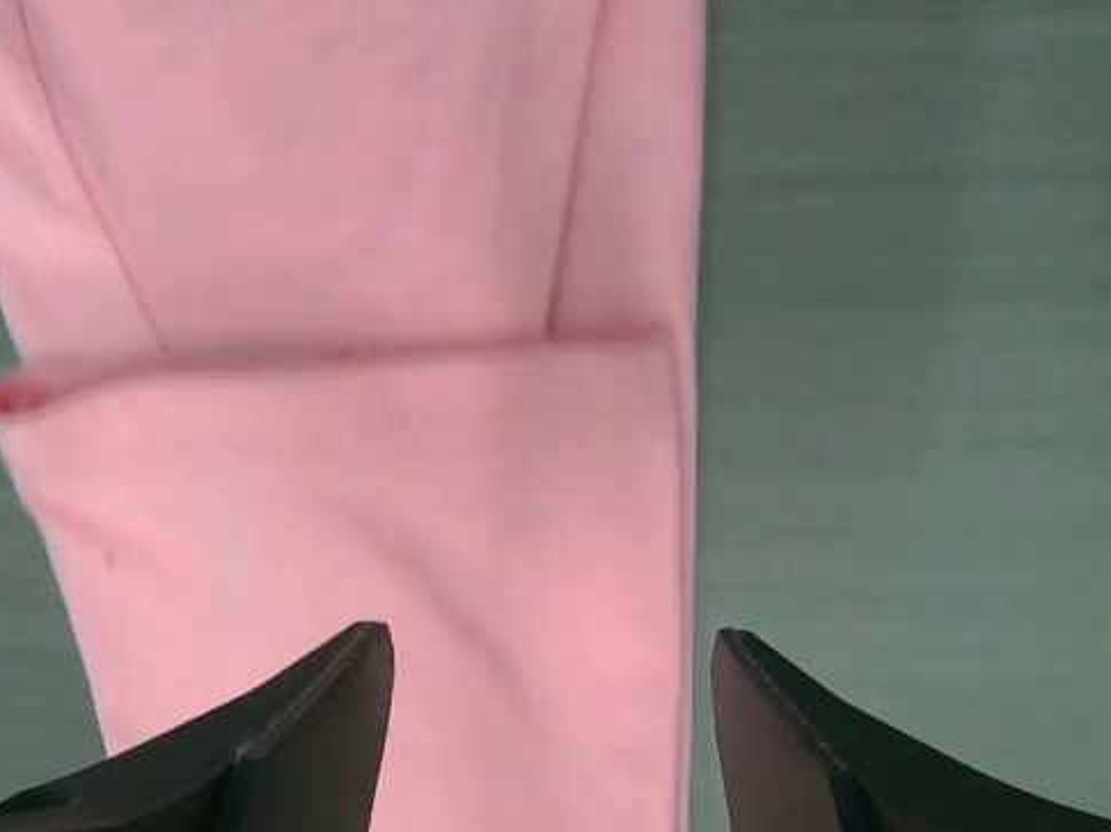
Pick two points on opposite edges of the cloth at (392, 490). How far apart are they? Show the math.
Actual size ≈ 21.7 cm
Edge pixels: (19, 490), (692, 490)
Size in the image = 692 − 19 = 673 px
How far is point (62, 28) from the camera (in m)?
0.26
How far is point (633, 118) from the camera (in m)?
0.24
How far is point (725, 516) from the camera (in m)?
0.26
